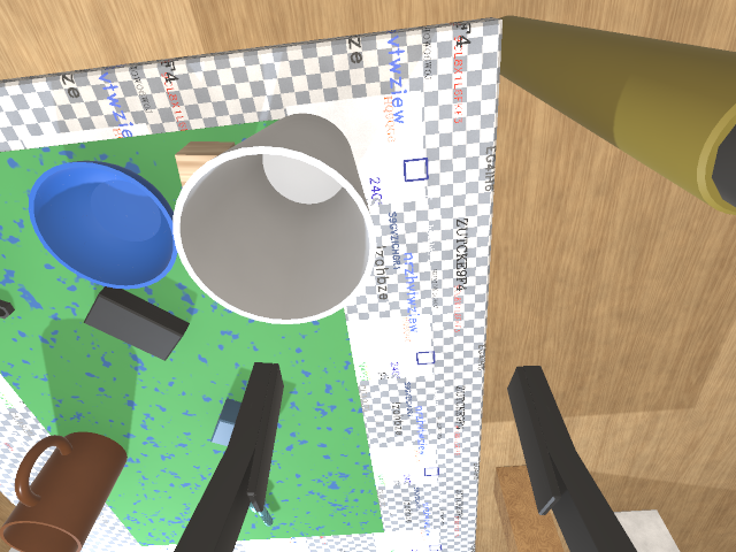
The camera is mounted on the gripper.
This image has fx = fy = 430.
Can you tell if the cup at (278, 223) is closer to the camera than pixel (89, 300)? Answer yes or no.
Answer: yes
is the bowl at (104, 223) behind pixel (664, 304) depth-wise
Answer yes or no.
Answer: no
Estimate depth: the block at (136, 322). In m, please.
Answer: 0.336
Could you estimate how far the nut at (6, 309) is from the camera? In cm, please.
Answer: 34.4
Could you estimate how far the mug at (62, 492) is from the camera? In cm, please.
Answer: 38.8
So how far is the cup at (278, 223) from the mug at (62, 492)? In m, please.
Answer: 0.337
